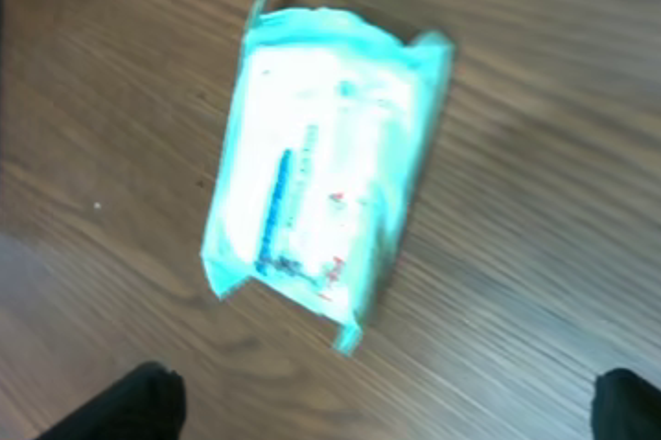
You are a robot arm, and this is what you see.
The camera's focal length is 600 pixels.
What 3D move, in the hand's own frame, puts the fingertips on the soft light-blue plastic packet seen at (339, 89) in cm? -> left by 2.2, up by 1.4, forward by 12.6
